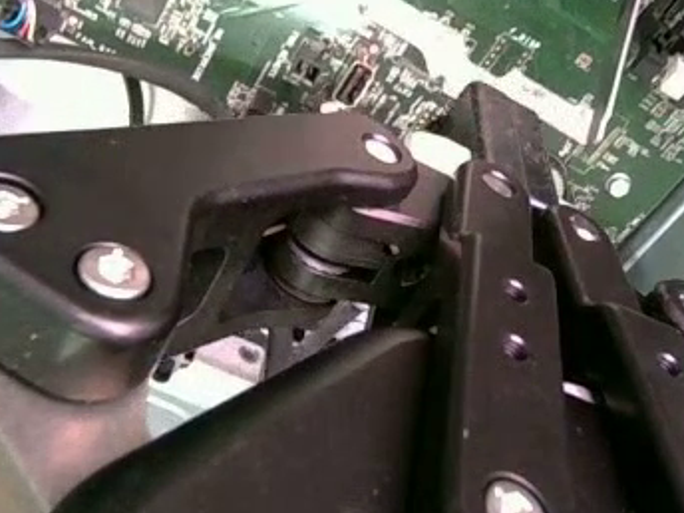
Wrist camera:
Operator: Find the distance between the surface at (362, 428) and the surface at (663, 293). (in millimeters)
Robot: 67
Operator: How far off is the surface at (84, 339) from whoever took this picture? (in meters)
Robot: 0.070
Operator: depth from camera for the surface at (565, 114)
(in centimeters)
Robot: 22.3
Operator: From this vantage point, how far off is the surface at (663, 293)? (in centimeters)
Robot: 12.1
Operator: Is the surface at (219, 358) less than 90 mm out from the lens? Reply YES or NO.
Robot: NO
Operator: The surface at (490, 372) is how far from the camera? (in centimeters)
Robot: 8.0
